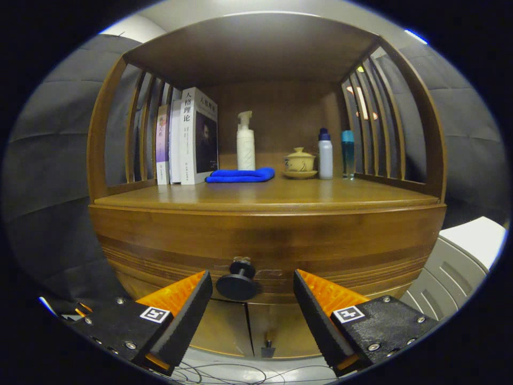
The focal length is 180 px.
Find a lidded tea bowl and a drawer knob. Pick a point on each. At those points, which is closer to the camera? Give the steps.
Lidded tea bowl: pixel (300, 163), depth ~ 38.5 cm
Drawer knob: pixel (238, 284), depth ~ 14.2 cm
Depths: 14.2 < 38.5
Closer to the camera: drawer knob
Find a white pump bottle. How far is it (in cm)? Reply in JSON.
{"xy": [245, 141], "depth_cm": 40.6}
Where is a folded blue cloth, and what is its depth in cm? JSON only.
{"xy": [241, 175], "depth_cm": 37.3}
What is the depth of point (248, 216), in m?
0.173
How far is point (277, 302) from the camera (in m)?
0.183
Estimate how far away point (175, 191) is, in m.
0.284
